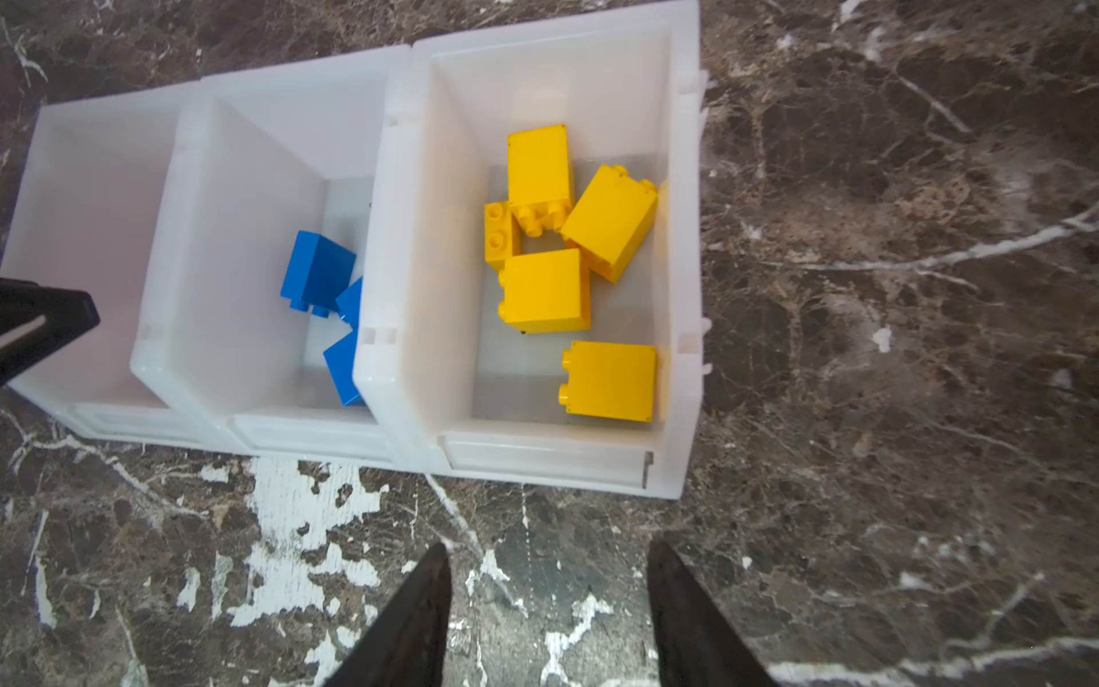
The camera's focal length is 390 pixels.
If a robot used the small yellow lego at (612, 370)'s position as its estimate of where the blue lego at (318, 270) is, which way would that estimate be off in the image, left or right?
right
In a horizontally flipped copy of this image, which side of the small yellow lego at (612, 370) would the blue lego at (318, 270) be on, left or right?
right
